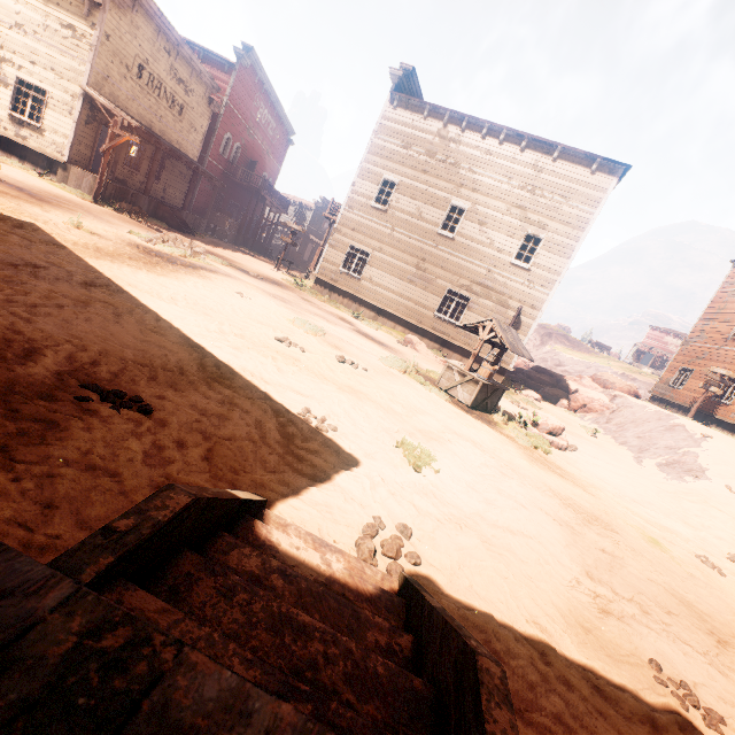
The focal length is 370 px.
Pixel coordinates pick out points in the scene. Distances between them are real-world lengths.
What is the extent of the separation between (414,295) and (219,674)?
19673mm

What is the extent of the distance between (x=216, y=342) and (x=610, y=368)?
180ft

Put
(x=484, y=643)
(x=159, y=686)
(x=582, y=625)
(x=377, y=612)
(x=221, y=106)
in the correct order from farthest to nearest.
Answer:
(x=221, y=106)
(x=582, y=625)
(x=484, y=643)
(x=377, y=612)
(x=159, y=686)

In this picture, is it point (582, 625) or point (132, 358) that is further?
point (132, 358)

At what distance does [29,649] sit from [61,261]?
710 centimetres

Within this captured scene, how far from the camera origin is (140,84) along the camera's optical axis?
18.0 meters

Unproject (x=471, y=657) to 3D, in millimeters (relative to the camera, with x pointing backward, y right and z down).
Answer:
(-1170, 331, 923)

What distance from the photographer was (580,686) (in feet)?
7.73

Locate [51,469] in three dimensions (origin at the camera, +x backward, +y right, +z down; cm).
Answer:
(-200, -172, 55)

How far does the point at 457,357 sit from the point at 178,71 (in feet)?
71.0

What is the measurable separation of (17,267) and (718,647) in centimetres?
915

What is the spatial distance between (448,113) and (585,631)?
2150 cm

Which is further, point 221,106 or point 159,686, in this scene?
point 221,106

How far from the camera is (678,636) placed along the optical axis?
3.46 meters

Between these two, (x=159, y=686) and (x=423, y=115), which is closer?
(x=159, y=686)

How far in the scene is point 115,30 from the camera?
15.5 meters

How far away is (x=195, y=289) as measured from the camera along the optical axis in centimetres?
825

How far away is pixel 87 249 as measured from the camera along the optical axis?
7.39 meters

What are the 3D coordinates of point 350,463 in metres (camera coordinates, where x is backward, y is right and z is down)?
(-3.84, -0.17, 1.00)

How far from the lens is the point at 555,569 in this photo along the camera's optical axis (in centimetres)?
365

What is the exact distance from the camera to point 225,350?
5402mm

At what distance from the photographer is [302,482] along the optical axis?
121 inches

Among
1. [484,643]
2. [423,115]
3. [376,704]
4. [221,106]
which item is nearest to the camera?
[376,704]
